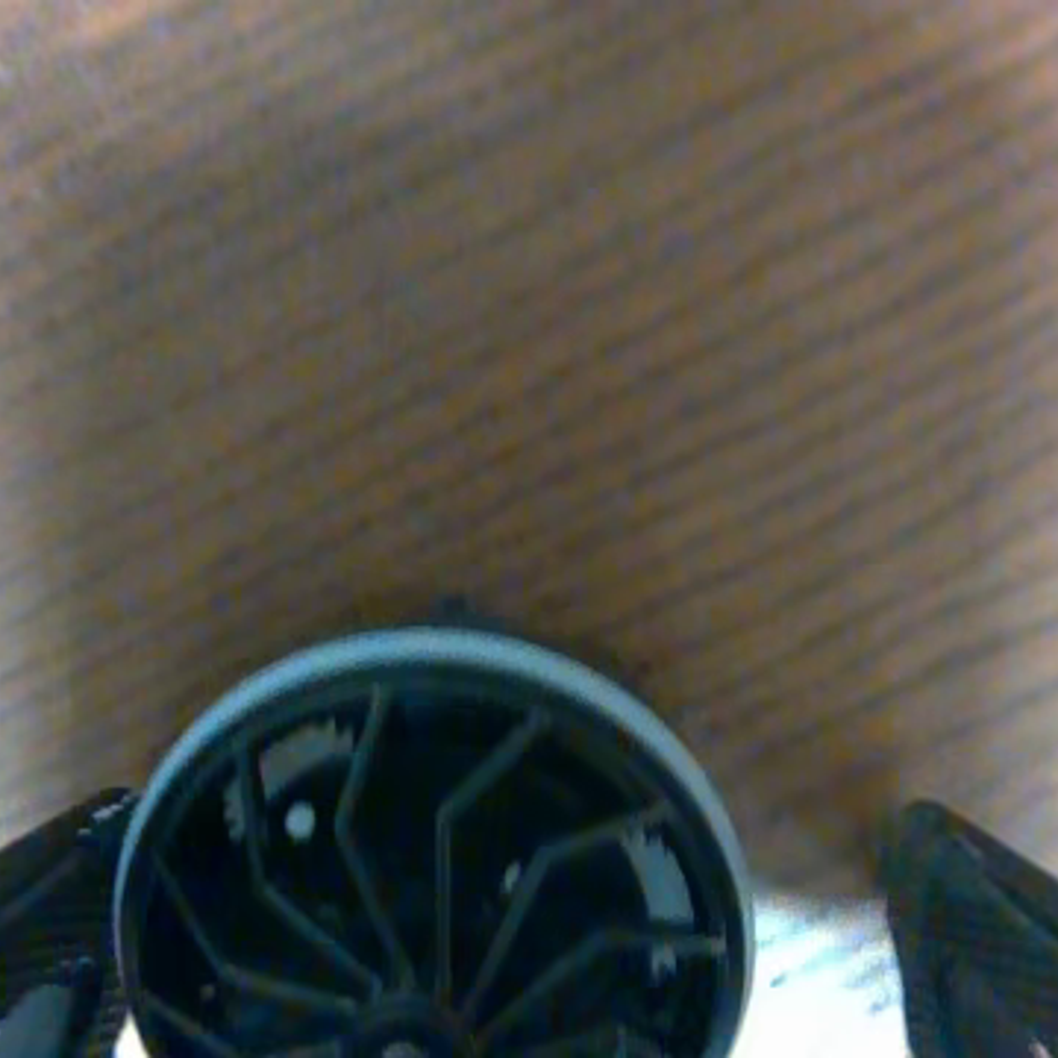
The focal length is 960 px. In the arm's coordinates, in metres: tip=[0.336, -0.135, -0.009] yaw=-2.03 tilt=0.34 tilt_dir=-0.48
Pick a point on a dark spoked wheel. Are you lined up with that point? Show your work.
Dark spoked wheel: at (436, 871)
Where the gripper would land: (512, 875)
Error right in the image ≈ -0.006 m
Error up in the image ≈ 0.010 m
Image right, in the arm's axes = (cos(yaw), sin(yaw)) = (cos(-2.03), sin(-2.03)) = (-0.443, -0.896)
Image up, in the arm's axes = (-sin(yaw), cos(yaw)) = (0.896, -0.443)
Move = error right × image right + error up × image up = -0.006 × (-0.443, -0.896) + 0.010 × (0.896, -0.443) = (0.012, 0.001) m
New position = tip + move = (0.336, -0.135) + (0.012, 0.001) = (0.348, -0.134) m
Distance to move = √(0.012² + 0.001²) = 0.012 m
Lined up (within 0.02 m)? 0.012 < 0.02, so yes
